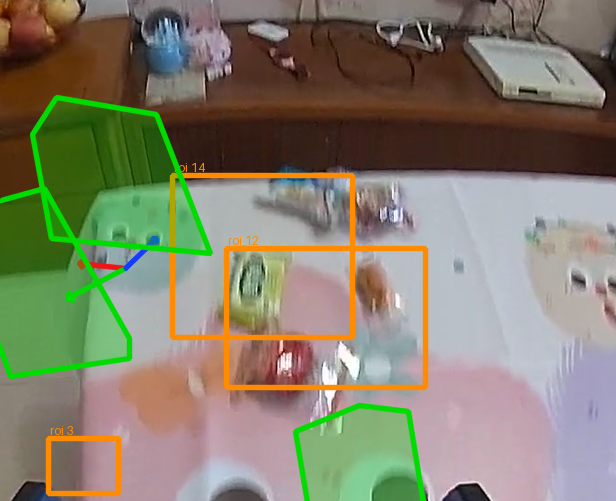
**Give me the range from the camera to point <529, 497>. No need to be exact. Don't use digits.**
thirty-six centimetres

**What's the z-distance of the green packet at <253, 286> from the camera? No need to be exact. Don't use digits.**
forty-four centimetres

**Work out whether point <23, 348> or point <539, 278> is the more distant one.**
point <23, 348>

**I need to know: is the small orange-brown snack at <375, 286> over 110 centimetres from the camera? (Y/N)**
N

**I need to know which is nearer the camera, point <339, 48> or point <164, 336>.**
point <164, 336>

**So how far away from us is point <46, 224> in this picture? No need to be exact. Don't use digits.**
one hundred thirteen centimetres

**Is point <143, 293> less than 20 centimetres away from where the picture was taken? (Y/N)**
N

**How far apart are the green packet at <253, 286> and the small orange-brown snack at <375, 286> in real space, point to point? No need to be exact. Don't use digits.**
ten centimetres

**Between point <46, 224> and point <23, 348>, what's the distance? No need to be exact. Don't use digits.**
twenty-eight centimetres

